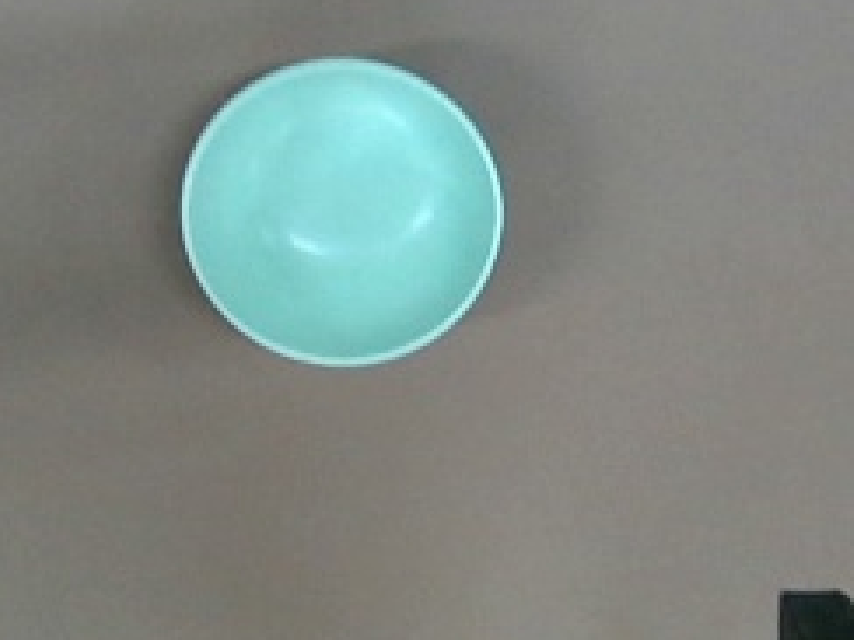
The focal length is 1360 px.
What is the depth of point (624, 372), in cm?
64.3
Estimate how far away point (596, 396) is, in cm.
64.6
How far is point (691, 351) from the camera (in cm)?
64.2
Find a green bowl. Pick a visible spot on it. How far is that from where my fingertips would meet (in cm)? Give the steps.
Where the fingertips would meet: at (381, 620), depth ≈ 16.4 cm
Green bowl: at (341, 190), depth ≈ 60.9 cm
Ahead = object depth - fingertip depth = 60.9 - 16.4 = 44.5 cm
Right of the fingertips ≈ -4.7 cm
Down from the fingertips ≈ -3.2 cm
Straight-line distance = √(ahead² + right² + down²) = √(44.5² + (-4.7)² + (-3.2)²) = 44.9 cm
